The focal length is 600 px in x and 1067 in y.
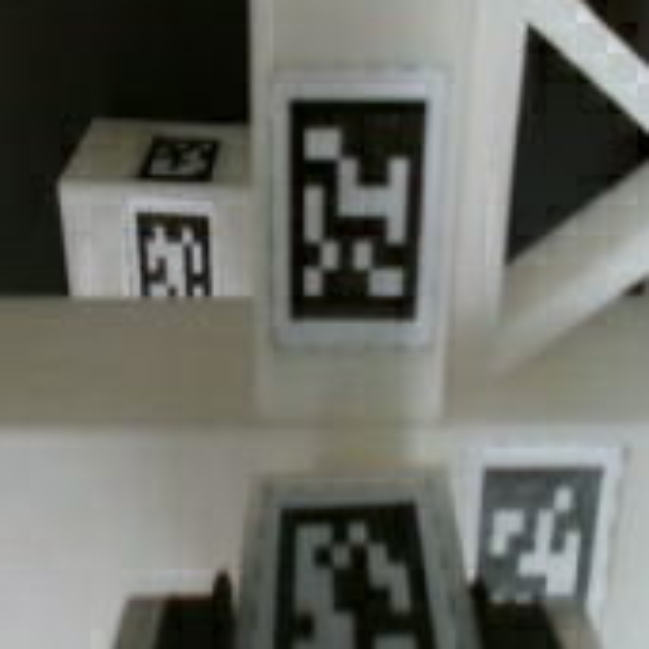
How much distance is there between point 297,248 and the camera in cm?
9.1

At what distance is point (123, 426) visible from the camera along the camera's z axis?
0.098 m

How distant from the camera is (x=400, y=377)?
96mm

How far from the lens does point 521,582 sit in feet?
0.347

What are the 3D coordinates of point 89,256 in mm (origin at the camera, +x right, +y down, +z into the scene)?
(-65, -11, 165)

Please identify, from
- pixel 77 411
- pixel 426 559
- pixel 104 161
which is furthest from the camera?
pixel 104 161

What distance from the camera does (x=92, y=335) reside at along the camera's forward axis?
11.0 centimetres

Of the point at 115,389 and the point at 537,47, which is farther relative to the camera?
the point at 537,47

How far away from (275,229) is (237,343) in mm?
24

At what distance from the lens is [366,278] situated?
0.303ft

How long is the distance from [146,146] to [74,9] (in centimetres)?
3.5

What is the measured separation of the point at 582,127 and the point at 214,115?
0.378 feet

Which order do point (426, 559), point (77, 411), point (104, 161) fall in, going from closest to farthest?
point (426, 559), point (77, 411), point (104, 161)

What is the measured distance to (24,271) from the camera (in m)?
0.199

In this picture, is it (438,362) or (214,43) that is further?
(214,43)

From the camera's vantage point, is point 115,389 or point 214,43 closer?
point 115,389

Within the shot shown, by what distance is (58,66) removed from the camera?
0.184 m

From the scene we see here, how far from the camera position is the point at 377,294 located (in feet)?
0.305

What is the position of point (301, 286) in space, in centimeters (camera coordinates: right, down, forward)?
(-0.4, -0.3, 9.2)

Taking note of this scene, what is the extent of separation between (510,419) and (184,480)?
2.13 inches

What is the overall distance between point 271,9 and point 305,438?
3.9 cm

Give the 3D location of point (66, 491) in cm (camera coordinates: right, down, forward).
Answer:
(-4.3, 1.6, 10.0)
